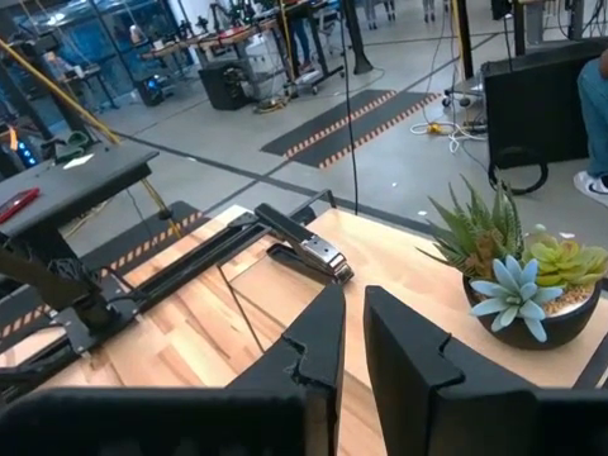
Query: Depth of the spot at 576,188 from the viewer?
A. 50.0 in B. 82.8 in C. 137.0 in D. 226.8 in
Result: B
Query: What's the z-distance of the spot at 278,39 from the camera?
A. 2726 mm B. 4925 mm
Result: B
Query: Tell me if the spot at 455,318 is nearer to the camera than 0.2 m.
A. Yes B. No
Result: B
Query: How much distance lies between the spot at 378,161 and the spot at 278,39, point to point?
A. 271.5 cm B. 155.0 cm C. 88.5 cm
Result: A
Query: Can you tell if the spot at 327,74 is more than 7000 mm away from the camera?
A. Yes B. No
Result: B
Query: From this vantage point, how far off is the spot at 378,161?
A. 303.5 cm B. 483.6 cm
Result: A
